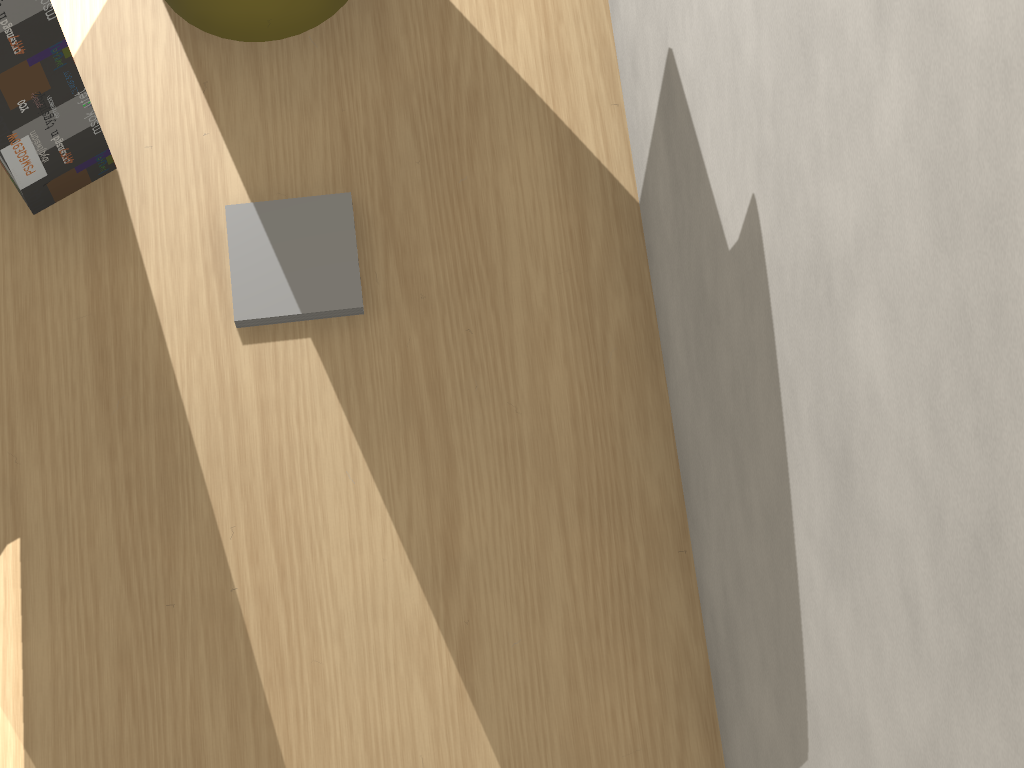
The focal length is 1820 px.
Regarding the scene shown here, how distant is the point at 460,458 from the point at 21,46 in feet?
0.677

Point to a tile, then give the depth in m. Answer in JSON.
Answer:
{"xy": [293, 260], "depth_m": 0.674}

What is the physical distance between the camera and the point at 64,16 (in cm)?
71.7

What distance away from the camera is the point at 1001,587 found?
301 mm

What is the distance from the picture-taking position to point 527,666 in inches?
24.77

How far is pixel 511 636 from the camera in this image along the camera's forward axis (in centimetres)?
63.3

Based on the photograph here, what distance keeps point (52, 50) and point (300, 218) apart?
0.115m

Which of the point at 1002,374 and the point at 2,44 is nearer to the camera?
the point at 1002,374

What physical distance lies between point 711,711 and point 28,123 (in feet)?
1.024

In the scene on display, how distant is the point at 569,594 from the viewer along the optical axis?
63.8 centimetres

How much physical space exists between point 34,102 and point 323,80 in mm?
125

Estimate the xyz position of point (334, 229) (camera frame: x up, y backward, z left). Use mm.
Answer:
(58, -679, 66)

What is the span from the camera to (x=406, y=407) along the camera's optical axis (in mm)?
662

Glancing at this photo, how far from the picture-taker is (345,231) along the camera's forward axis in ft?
2.227

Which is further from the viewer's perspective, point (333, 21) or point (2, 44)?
point (333, 21)

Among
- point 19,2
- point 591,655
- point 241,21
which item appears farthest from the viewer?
point 241,21

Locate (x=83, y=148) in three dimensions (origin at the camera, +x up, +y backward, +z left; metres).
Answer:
(0.086, -0.668, 0.157)

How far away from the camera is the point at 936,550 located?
33.7 cm
